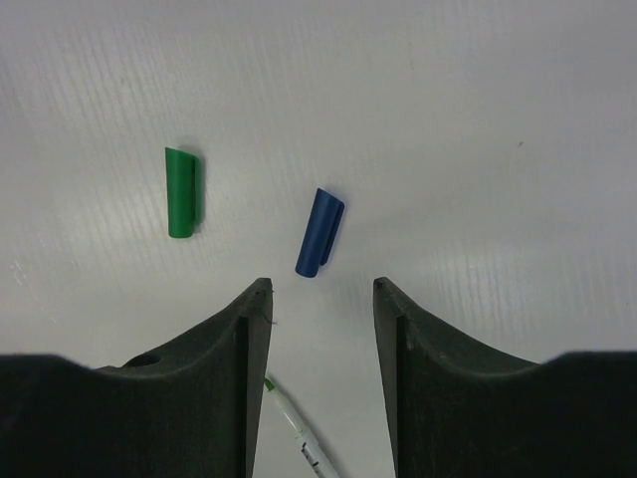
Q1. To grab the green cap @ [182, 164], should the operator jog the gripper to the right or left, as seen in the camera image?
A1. left

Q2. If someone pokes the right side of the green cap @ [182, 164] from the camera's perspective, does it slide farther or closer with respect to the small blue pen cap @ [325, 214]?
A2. farther

